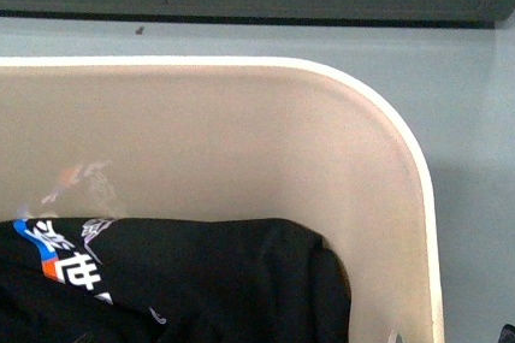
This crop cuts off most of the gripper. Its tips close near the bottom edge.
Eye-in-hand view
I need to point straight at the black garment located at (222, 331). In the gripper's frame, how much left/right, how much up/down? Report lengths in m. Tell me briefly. Move 0.024 meters to the left and 0.123 meters down.
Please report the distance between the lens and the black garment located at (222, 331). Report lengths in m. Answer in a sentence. The distance between the camera and the black garment located at (222, 331) comes out to 0.285 meters.
